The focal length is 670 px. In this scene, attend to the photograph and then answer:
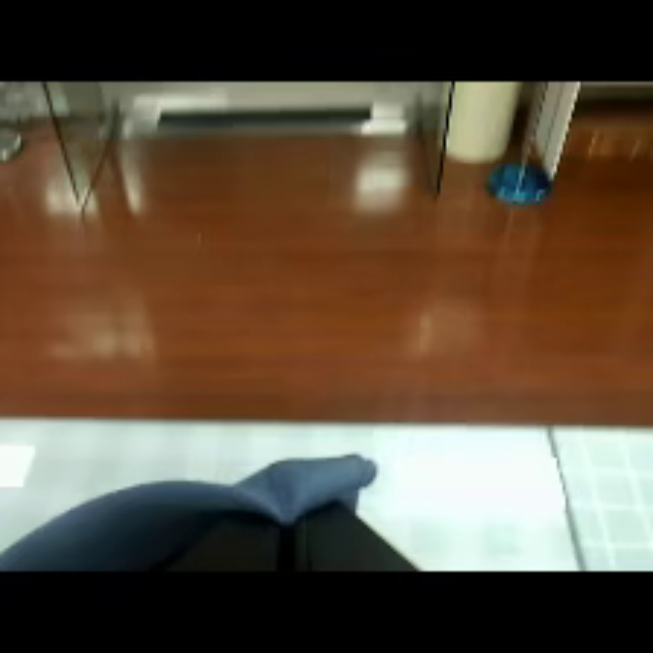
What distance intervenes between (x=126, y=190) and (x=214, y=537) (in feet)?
3.661

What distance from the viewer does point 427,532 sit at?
75.1 centimetres

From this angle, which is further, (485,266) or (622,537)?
(485,266)

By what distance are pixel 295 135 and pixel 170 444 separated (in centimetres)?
73.1

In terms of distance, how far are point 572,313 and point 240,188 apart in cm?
58.9

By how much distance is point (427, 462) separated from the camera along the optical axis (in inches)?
31.79

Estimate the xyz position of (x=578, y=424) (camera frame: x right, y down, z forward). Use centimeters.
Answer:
(36.2, 7.3, 82.1)

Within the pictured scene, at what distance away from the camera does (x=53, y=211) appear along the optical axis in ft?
3.747

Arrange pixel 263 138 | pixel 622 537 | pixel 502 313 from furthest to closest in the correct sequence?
1. pixel 263 138
2. pixel 502 313
3. pixel 622 537

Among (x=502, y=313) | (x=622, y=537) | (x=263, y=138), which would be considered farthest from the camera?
(x=263, y=138)

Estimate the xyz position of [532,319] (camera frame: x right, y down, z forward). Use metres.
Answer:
(0.348, -0.064, 0.938)

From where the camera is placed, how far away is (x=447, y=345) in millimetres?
913

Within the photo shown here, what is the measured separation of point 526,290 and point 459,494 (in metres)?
0.362

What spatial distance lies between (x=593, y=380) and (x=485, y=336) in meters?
0.147

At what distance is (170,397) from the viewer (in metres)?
0.874

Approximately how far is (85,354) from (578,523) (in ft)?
2.155

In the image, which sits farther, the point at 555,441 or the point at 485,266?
the point at 485,266

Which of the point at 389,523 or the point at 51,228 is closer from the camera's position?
the point at 389,523

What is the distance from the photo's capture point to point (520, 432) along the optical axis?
83.1 centimetres

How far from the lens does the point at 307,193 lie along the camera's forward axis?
115.9cm

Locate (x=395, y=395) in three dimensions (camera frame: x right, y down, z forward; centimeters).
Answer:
(14.4, 3.9, 86.6)

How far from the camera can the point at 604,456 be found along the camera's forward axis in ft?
2.622

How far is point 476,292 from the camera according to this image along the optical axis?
97.7cm
